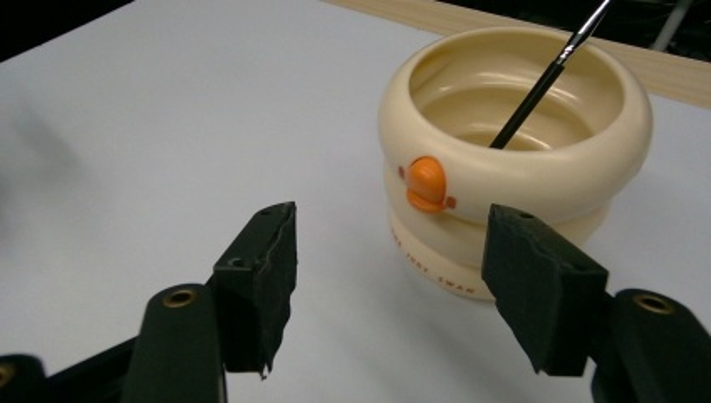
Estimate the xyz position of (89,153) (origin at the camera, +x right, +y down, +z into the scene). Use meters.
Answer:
(-0.228, -0.042, 0.312)

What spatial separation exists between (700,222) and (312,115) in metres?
0.257

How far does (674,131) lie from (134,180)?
1.261 ft

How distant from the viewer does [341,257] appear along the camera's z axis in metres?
0.214

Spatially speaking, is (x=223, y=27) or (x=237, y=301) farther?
(x=223, y=27)

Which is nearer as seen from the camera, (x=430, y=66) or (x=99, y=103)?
(x=430, y=66)

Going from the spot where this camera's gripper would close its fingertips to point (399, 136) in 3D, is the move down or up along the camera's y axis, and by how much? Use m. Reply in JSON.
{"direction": "up", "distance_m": 0.033}

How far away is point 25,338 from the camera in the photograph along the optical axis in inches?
8.40

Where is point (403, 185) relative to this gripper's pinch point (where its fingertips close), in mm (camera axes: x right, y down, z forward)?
(12, -15, 41)

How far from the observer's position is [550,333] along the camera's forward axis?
71 millimetres

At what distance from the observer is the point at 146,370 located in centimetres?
5.1

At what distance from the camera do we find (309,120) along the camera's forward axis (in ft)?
0.963

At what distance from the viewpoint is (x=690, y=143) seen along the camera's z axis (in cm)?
22.9

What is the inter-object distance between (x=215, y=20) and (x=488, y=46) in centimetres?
37.2

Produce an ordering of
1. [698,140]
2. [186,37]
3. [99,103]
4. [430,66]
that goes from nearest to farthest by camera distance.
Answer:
[430,66] < [698,140] < [99,103] < [186,37]

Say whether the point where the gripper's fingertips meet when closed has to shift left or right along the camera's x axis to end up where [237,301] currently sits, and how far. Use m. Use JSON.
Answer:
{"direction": "left", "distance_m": 0.031}

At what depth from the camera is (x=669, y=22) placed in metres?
1.238

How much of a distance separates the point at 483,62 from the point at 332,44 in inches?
8.59

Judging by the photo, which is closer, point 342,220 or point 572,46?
point 572,46

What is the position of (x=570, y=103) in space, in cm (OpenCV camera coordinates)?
(9.8, -4.5, 16.4)

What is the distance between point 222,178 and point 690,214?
0.293 metres

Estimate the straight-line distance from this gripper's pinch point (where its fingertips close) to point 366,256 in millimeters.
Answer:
103

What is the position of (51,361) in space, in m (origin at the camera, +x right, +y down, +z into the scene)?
(-0.169, 0.089, 0.202)

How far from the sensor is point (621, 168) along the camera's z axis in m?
0.123

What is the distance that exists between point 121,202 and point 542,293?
0.289 m

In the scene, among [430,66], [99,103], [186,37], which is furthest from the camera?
[186,37]

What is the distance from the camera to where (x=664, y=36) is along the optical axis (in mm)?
1269
